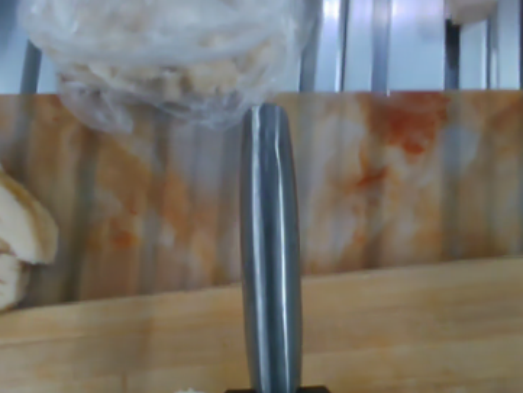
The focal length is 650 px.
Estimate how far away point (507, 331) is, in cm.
31.8
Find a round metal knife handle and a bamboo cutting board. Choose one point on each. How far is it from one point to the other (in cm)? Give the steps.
Round metal knife handle: at (268, 177), depth ≈ 16.2 cm
Bamboo cutting board: at (500, 340), depth ≈ 31.7 cm
Offset in the image plane ≈ 12.8 cm
Depth offset = 31.7 − 16.2 = 15.5 cm
Total distance = √(offset in the image plane² + depth offset²) = √(12.8² + 15.5²) = 20.1 cm
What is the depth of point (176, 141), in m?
0.37
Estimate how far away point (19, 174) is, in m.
0.37
